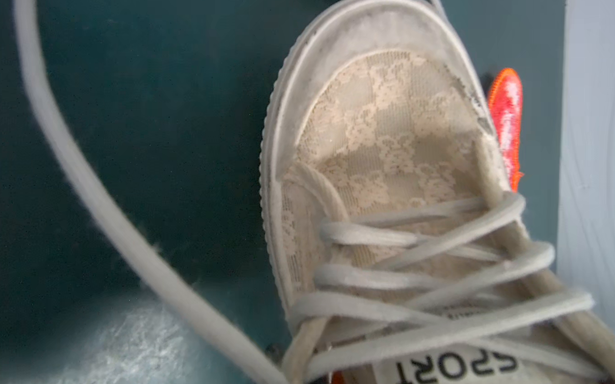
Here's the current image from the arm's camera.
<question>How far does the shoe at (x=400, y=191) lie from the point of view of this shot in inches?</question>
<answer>4.9</answer>
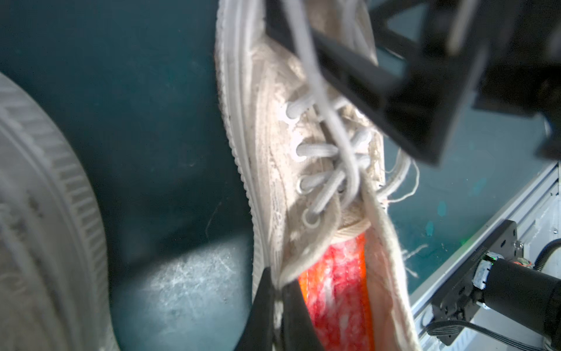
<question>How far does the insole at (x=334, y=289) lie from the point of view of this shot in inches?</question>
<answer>3.6</answer>
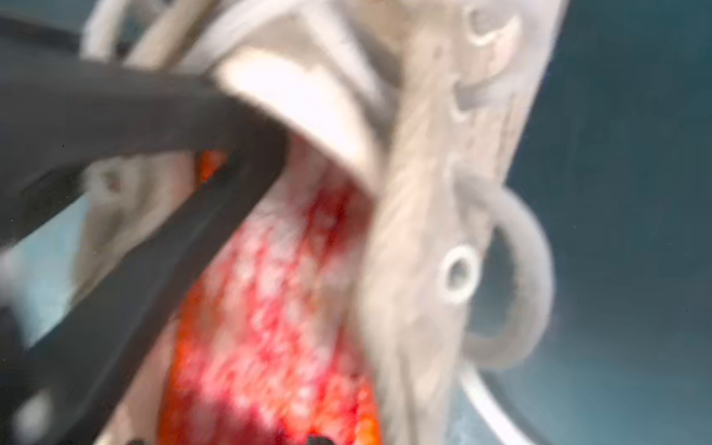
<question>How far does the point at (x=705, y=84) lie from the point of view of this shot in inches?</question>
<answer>6.9</answer>
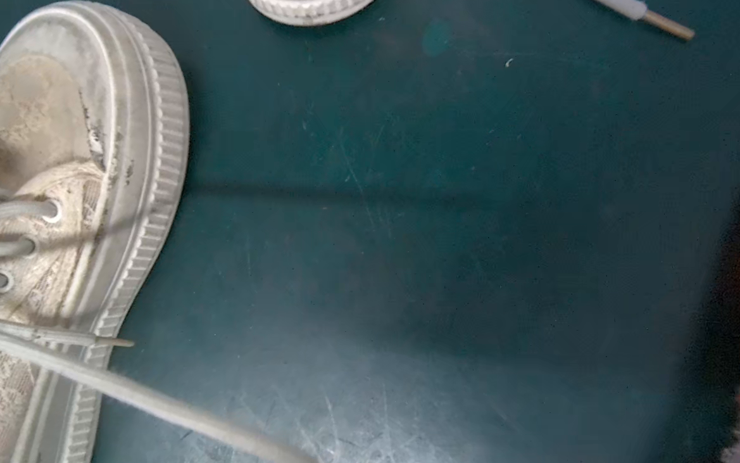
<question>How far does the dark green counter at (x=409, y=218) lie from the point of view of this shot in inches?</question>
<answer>7.6</answer>
